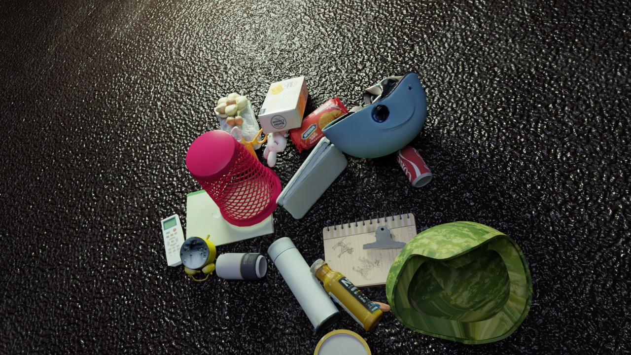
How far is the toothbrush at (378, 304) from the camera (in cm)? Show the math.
Edge pixels: (335, 302), (390, 308)
True size parallel to the image plane ≈ 12.5 cm
Apparent size = sqrt((390 - 335)^2 + (308 - 302)^2) = 55 px
Focal length ≈ 450 px
Depth = focal length * true size / apparent size = 450 * 12.5 / 55 = 102.3 cm
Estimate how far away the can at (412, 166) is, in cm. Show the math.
Edge pixels: (402, 148), (425, 185)
True size parallel to the image plane ≈ 10.5 cm
Apparent size = sqrt((425 - 402)^2 + (185 - 148)^2) = 44 px
Depth = focal length * true size / apparent size = 450 * 10.5 / 44 = 107.4 cm
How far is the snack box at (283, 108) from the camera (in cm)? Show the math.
Edge pixels: (284, 80), (283, 130)
True size parallel to the image plane ≈ 13.9 cm
Apparent size = sqrt((284 - 283)^2 + (130 - 80)^2) = 50 px
Depth = focal length * true size / apparent size = 450 * 13.9 / 50 = 125.1 cm
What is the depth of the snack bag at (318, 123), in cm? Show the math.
Edge pixels: (294, 144), (342, 103)
True size parallel to the image plane ≈ 17.2 cm
Apparent size = sqrt((342 - 294)^2 + (144 - 103)^2) = 63 px
Depth = focal length * true size / apparent size = 450 * 17.2 / 63 = 122.9 cm
